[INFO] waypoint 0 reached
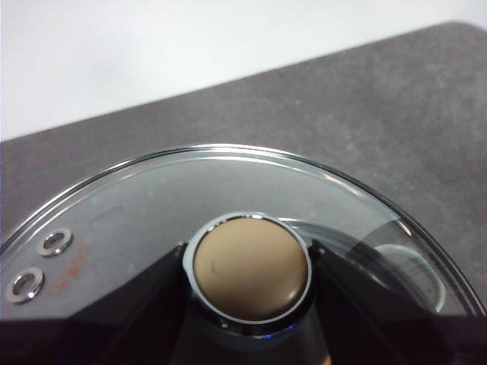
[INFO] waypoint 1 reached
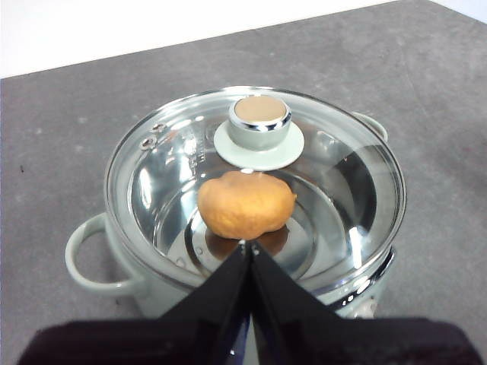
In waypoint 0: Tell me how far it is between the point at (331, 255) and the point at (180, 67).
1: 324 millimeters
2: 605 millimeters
2
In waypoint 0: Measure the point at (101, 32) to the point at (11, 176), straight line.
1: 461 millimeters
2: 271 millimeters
2
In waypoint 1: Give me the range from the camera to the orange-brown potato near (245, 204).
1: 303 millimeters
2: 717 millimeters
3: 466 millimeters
1
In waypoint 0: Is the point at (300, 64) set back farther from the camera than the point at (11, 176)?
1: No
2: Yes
2
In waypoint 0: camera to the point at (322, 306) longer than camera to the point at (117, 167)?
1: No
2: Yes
1
